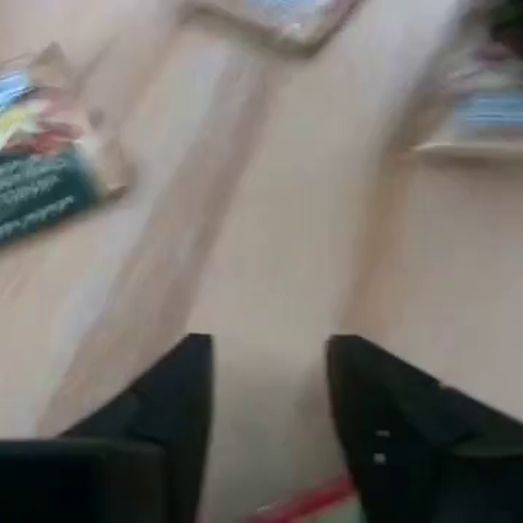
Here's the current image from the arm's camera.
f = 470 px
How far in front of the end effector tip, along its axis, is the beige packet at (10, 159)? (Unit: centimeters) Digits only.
5.1

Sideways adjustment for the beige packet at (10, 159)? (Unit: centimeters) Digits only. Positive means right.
-7.7

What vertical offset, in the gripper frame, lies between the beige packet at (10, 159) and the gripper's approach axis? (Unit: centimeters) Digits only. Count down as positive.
-3.5

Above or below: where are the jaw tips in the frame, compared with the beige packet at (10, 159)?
below

